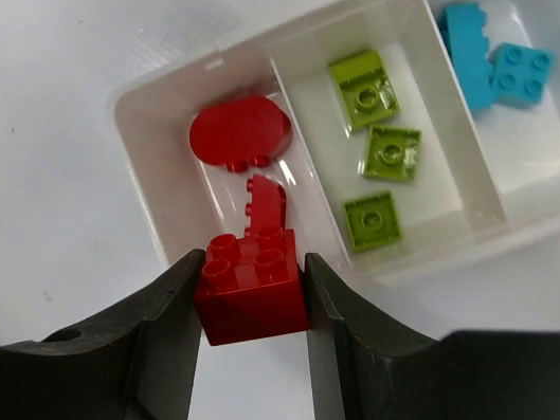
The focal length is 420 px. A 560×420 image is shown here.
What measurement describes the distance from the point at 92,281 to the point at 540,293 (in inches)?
12.62

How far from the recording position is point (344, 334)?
7.7cm

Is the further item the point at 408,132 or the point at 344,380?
the point at 408,132

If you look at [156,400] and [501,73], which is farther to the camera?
[501,73]

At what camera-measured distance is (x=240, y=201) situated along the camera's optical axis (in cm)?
29.7

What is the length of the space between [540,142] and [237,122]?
19.9cm

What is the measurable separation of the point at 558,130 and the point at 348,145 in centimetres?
13.6

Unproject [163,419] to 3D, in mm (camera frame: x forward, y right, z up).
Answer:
(87, -25, -44)

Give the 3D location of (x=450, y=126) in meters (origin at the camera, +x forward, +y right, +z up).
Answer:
(0.250, 0.102, 0.050)

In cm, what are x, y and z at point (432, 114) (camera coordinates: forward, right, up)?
(27.1, 9.9, 6.2)

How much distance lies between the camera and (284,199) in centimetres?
27.5

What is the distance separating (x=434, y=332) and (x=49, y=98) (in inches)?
13.05

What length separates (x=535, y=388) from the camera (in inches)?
1.27

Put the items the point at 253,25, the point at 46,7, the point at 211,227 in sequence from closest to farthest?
the point at 253,25
the point at 211,227
the point at 46,7

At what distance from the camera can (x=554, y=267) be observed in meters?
0.281

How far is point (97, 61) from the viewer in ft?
1.003

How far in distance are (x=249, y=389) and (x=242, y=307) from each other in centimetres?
21.2

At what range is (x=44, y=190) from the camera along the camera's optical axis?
314 millimetres

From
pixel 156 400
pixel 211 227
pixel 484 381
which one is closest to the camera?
pixel 484 381

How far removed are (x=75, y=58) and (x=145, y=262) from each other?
163 millimetres

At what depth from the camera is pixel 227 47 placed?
0.668ft

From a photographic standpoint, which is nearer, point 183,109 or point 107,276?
point 183,109

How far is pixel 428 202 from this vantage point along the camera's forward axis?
0.283 meters
